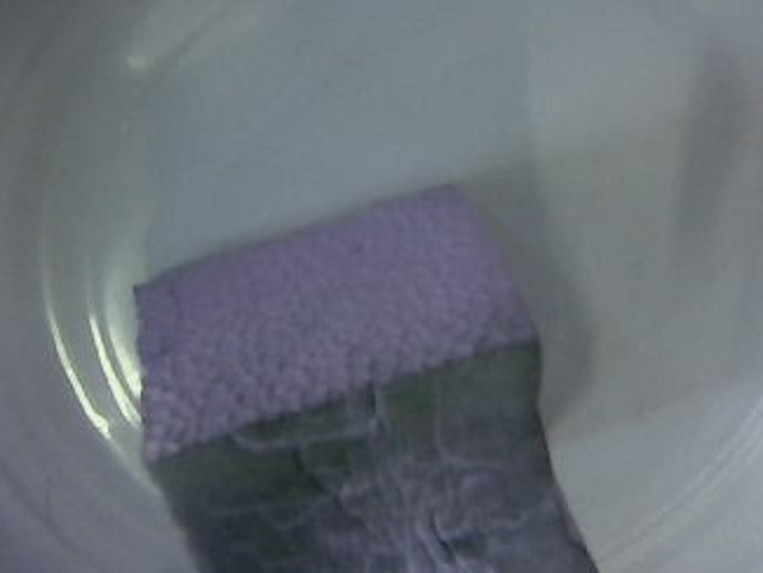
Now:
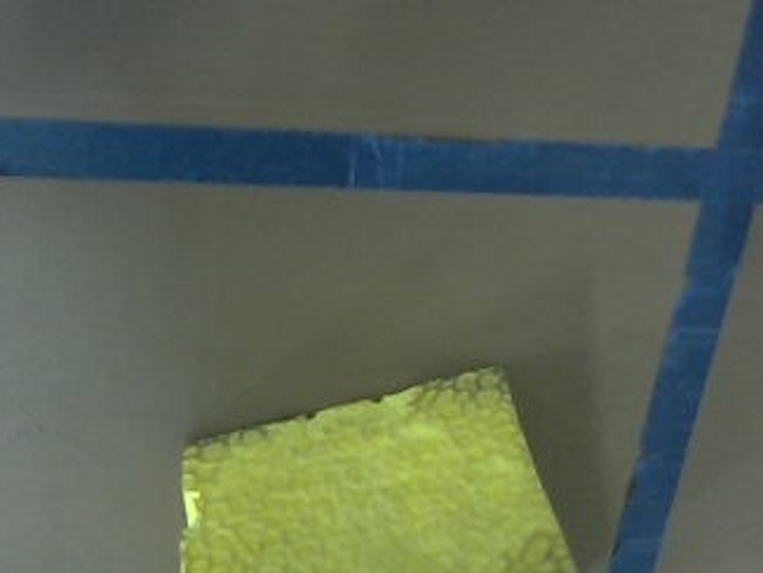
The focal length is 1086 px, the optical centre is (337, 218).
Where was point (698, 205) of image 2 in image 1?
out of view
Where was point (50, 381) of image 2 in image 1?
out of view
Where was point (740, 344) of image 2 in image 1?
out of view
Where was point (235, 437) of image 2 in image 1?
out of view
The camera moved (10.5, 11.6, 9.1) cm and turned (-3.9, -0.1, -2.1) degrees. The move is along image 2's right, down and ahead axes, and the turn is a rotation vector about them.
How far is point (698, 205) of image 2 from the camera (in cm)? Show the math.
In image 1: out of view, so can't triangulate
Depth by eye: about 18.7 cm
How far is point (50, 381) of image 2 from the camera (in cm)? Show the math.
In image 1: out of view, so can't triangulate
Depth by eye: about 19.0 cm
